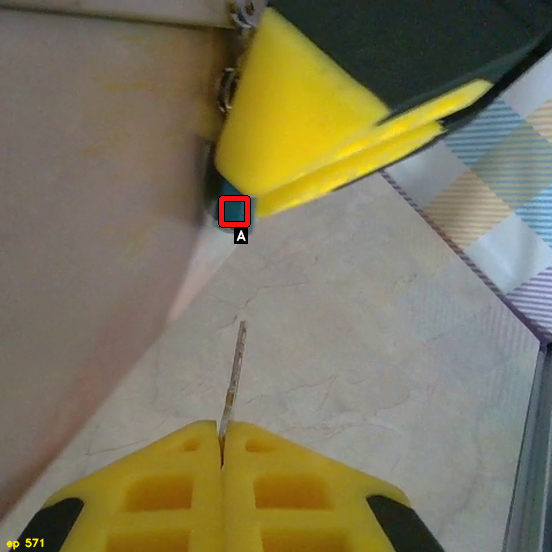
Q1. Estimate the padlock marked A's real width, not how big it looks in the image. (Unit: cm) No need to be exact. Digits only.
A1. 1

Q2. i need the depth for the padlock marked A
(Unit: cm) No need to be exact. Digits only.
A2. 12

